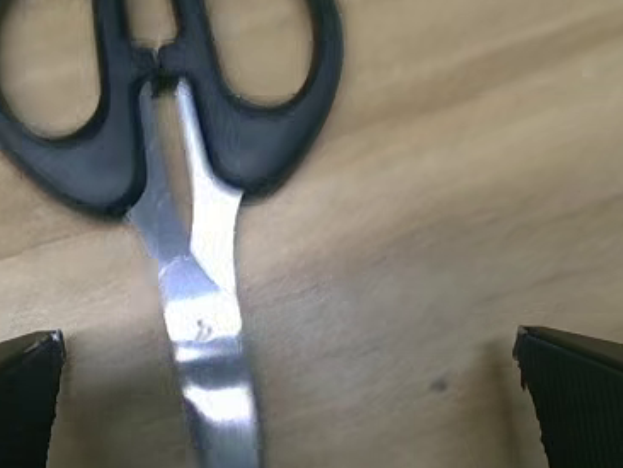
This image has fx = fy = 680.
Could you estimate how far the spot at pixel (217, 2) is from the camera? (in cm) 12.4 cm
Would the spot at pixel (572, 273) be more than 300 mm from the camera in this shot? no
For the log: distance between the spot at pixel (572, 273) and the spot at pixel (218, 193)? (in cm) 6.3 cm
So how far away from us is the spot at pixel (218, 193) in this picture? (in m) 0.113 m
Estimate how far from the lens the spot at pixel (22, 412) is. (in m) 0.080 m
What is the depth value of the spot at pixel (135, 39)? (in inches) 4.6 in
